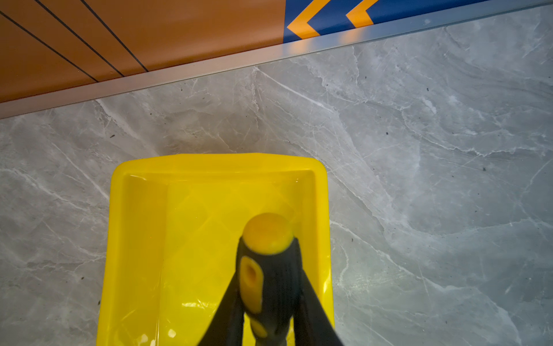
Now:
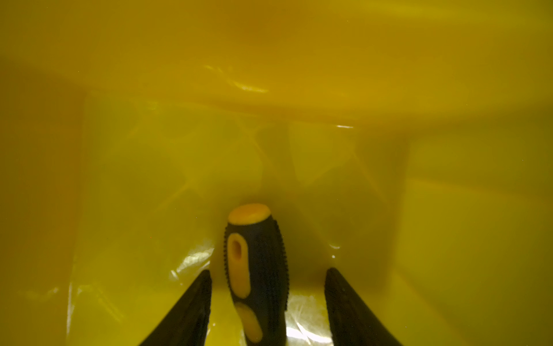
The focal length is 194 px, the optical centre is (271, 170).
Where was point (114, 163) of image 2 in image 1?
[180, 212]
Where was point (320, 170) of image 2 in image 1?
[265, 201]
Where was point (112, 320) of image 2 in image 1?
[180, 287]
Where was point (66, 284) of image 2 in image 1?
[161, 268]
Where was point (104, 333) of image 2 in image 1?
[176, 295]
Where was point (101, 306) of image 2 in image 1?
[174, 280]
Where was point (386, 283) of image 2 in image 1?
[301, 245]
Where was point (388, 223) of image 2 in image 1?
[297, 218]
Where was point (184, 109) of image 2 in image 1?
[208, 185]
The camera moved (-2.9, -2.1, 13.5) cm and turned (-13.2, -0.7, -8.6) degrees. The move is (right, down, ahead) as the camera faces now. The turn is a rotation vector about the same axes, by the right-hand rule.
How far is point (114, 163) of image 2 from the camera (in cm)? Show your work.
Match in image 1: (180, 212)
Lens distortion: small
Corrected for the turn = (180, 212) rotated by (13.2, 0.7, 8.6) degrees = (182, 153)
Disparity in x = 182 - 114 = 68 px
Pixels from centre = 182 - 271 = -89 px
Depth = (focal length * move right - pixels from centre * move ahead) / disparity = (194 * (-2.9) - (-89) * 13.5) / 68 = (-562.6 - (-1201.5)) / 68 = 638.9 / 68 = 9.4 cm
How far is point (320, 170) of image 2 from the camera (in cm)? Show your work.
Match in image 1: (265, 201)
Lens distortion: small
Corrected for the turn = (265, 201) rotated by (13.2, 0.7, 8.6) degrees = (266, 155)
Disparity in x = 266 - 320 = -54 px
Pixels from centre = 266 - 271 = -5 px
Depth = (focal length * move right - pixels from centre * move ahead) / disparity = (194 * (-2.9) - (-5) * 13.5) / (-54) = (-562.6 - (-67.5)) / (-54) = -495.1 / (-54) = 9.2 cm
